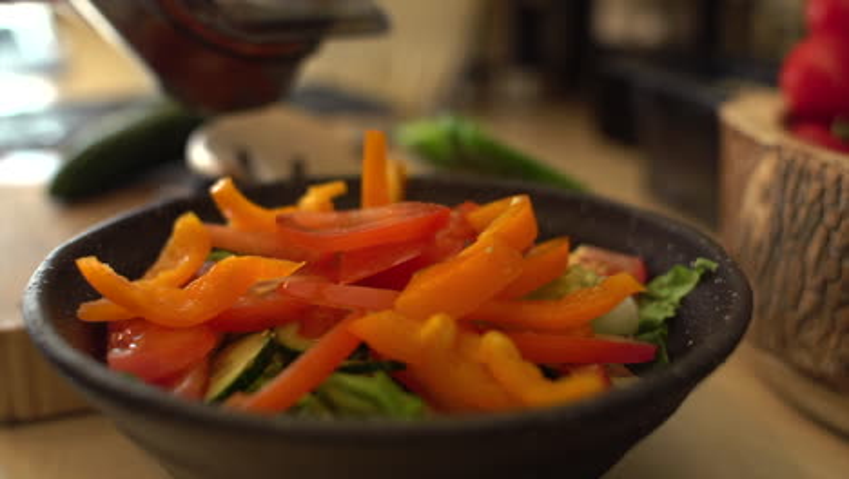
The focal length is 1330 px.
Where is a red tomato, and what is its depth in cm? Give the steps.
Position in the image: (361, 225)
Edges: (280, 233), (447, 218)
Span in pixels = √((447 − 280)² + (233 − 218)²) = 168 px
Real span ≈ 5.2 cm
Distance = focal length × real span / span in pixels = 1330 × 5.2 / 168 = 41.2 cm
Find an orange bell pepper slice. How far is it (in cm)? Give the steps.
Position in the image: (189, 296)
Edges: (91, 285), (302, 263)
Span in pixels = √((302 − 91)² + (285 − 263)²) = 212 px
Real span ≈ 6.3 cm
Distance = focal length × real span / span in pixels = 1330 × 6.3 / 212 = 39.5 cm
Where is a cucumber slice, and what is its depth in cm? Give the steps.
Position in the image: (240, 365)
Edges: (205, 398), (271, 332)
Span in pixels = √((271 − 205)² + (398 − 332)²) = 93 px
Real span ≈ 2.7 cm
Distance = focal length × real span / span in pixels = 1330 × 2.7 / 93 = 38.6 cm
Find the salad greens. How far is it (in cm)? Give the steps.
Position in the image: (666, 302)
Edges: (644, 340), (699, 258)
Span in pixels = √((699 − 644)² + (340 − 258)²) = 99 px
Real span ≈ 3.2 cm
Distance = focal length × real span / span in pixels = 1330 × 3.2 / 99 = 43.0 cm
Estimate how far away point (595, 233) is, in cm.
48.3
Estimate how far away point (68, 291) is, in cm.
41.1
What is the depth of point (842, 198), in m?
0.44
